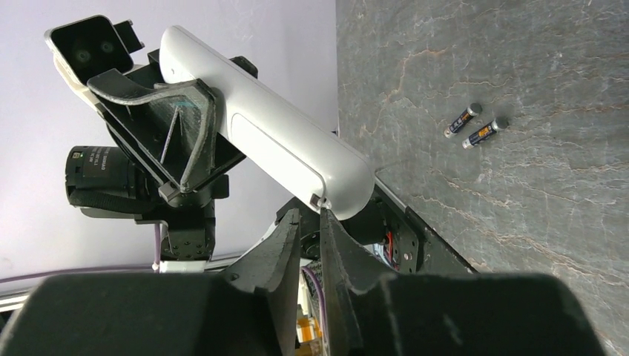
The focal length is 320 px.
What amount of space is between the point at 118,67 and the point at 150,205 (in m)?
0.125

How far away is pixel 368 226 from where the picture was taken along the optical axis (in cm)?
43.2

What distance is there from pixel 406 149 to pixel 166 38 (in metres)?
0.289

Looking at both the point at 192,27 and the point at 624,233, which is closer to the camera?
the point at 624,233

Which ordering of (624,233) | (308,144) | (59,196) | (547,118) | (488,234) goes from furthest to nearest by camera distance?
(59,196) → (488,234) → (547,118) → (624,233) → (308,144)

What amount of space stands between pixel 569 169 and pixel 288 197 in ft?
1.976

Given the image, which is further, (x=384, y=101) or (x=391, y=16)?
(x=384, y=101)

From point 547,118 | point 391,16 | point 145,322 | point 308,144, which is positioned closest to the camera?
point 145,322

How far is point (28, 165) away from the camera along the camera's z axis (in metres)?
0.609

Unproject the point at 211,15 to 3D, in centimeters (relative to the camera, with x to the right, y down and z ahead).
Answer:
(-18.2, -29.4, 57.4)

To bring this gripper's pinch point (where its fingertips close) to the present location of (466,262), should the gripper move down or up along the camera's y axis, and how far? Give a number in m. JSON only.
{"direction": "down", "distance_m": 0.061}

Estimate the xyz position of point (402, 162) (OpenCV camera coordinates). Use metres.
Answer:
(0.112, -0.020, 0.401)

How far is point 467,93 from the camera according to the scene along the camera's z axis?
267 millimetres

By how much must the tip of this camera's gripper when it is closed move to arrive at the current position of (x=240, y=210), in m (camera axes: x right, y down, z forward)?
(-0.164, 0.056, 0.586)

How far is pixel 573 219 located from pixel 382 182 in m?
0.285

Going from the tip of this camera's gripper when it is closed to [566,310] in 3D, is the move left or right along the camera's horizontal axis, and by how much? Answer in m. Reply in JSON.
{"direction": "right", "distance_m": 0.026}

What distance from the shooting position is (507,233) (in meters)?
0.243

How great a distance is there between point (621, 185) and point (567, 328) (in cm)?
18.9

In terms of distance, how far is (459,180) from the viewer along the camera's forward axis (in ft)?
0.959

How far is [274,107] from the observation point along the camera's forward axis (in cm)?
15.1

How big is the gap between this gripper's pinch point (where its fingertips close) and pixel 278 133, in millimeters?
41

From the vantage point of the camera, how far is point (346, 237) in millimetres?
105

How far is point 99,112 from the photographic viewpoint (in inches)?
8.89

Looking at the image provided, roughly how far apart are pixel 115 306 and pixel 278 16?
649mm

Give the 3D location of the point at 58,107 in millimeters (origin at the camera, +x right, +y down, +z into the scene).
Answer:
(-465, -131, 581)

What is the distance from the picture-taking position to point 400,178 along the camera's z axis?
41.3 cm

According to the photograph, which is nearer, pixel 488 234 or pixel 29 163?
pixel 488 234
